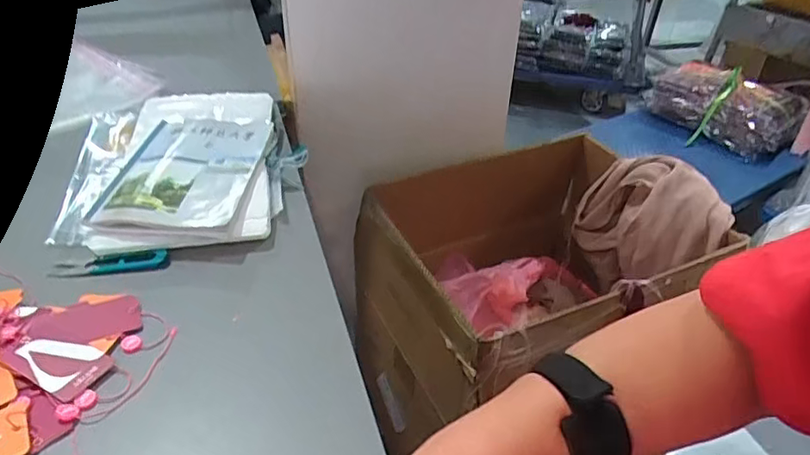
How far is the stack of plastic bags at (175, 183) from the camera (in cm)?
66.2
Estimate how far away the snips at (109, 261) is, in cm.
53.3
